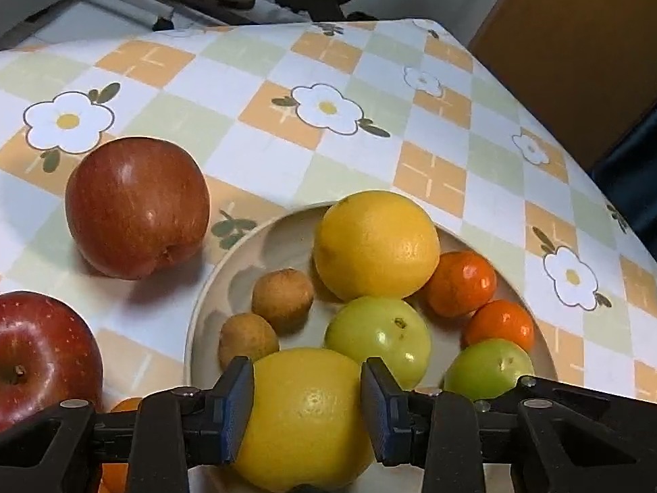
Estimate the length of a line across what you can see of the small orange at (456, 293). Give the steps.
True size: about 3.7 cm
Edge pixels: (444, 317), (477, 254)
Size in the image = sqrt((477 - 444)^2 + (317 - 254)^2) = 71 px
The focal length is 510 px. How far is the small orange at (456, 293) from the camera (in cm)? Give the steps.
Depth = focal length * true size / size in the image = 510 * 3.7 / 71 = 26.6 cm
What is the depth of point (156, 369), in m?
0.210
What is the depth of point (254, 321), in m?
0.207
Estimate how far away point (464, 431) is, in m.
0.086
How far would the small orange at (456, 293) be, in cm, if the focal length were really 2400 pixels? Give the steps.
Depth = focal length * true size / size in the image = 2400 * 3.7 / 71 = 125.1 cm
